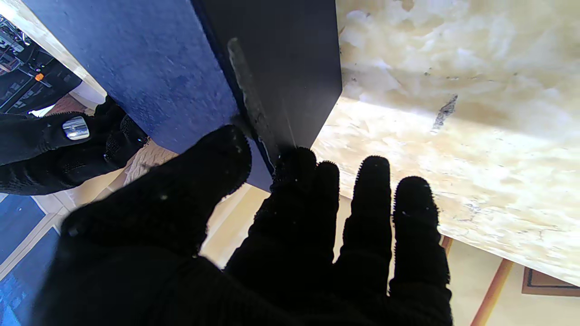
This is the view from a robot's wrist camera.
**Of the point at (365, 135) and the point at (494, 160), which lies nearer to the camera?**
The point at (494, 160), I think.

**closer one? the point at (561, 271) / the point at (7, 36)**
The closer one is the point at (561, 271).

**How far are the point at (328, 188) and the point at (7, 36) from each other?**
Approximately 360.6 cm.

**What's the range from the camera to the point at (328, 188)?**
Close to 12.7 cm.

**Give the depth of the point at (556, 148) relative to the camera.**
I'd say 14.7 cm.

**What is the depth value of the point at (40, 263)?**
I'd estimate 48.4 cm.

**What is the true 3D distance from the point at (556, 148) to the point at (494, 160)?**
3.5 cm or so.

